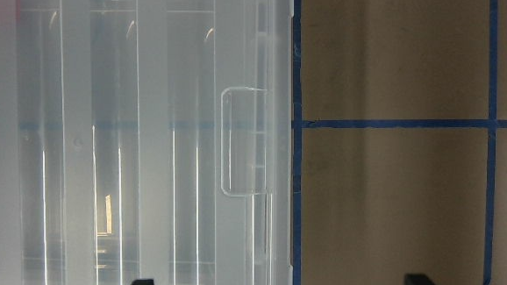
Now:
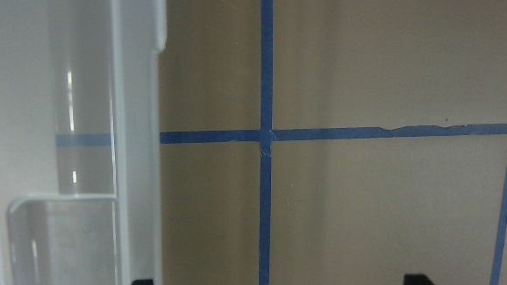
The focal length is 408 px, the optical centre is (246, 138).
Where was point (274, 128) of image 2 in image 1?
[497, 119]
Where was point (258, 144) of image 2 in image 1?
[486, 129]
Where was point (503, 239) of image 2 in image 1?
out of view
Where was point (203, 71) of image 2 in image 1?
[450, 78]
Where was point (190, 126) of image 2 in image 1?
[439, 116]
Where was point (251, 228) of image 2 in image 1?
[480, 193]
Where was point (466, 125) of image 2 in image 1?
out of view
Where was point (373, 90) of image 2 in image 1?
out of view
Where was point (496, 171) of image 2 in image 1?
out of view
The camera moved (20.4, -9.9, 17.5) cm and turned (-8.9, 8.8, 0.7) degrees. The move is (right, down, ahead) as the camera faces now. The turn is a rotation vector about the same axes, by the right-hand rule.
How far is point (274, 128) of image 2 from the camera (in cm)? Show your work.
In image 1: (497, 119)
Lens distortion: small
Corrected for the turn = (497, 119) rotated by (8.9, -8.8, -0.7) degrees = (421, 56)
Parallax in x = 421 - 274 = 147 px
Pixels from centre = 421 - 246 = 175 px
Depth = (focal length · move right - pixels from centre · move ahead) / parallax = (408 · 20.4 - 175 · 17.5) / 147 = (8323.2 - 3062.5) / 147 = 5260.7 / 147 = 35.8 cm
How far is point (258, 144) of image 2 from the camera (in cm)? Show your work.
In image 1: (486, 129)
Lens distortion: small
Corrected for the turn = (486, 129) rotated by (8.9, -8.8, -0.7) degrees = (410, 65)
Parallax in x = 410 - 258 = 152 px
Pixels from centre = 410 - 246 = 164 px
Depth = (focal length · move right - pixels from centre · move ahead) / parallax = (408 · 20.4 - 164 · 17.5) / 152 = (8323.2 - 2870) / 152 = 5453.2 / 152 = 35.9 cm
